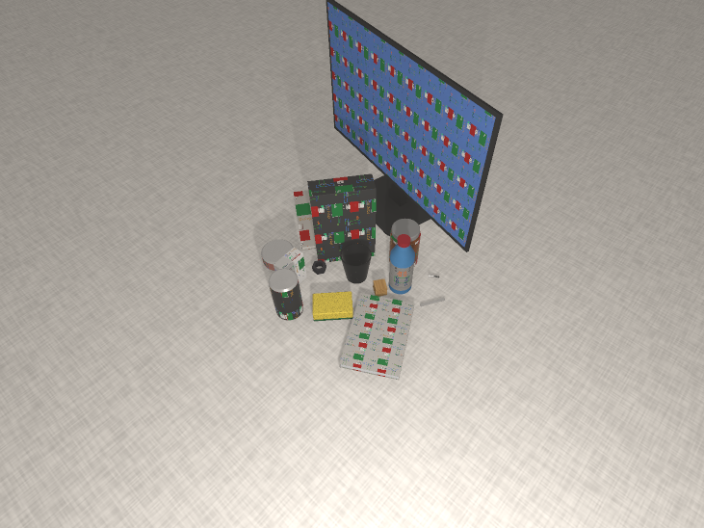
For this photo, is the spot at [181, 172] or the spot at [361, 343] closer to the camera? The spot at [361, 343] is closer.
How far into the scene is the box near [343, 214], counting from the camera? 1117 millimetres.
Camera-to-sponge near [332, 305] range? Estimated at 1119 millimetres.
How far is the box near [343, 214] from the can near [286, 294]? roughly 231 millimetres
